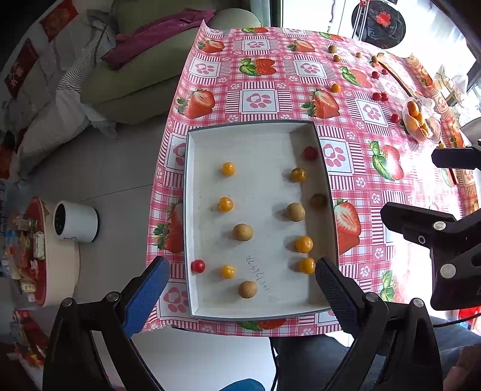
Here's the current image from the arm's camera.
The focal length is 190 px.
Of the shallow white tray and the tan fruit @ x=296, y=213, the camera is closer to the tan fruit.
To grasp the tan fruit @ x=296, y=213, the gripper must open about 1.1 in.
